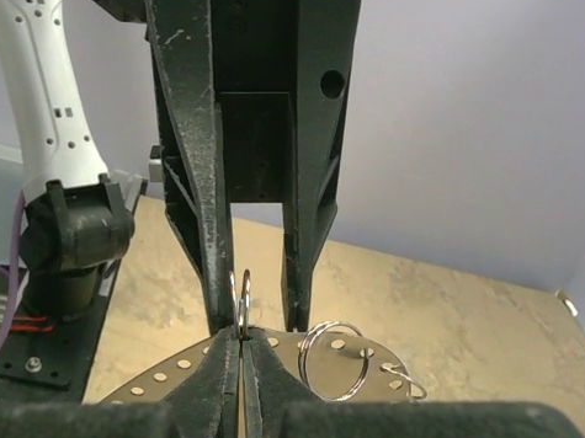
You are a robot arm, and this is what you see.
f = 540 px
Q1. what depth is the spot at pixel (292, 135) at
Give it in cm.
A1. approximately 17.7 cm

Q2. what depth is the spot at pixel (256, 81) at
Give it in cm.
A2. approximately 19.7 cm

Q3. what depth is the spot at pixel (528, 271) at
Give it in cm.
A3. approximately 94.7 cm

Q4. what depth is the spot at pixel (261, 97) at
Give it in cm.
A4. approximately 20.1 cm

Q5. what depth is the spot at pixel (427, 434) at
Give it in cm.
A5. approximately 3.4 cm

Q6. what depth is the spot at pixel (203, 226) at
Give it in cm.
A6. approximately 16.6 cm

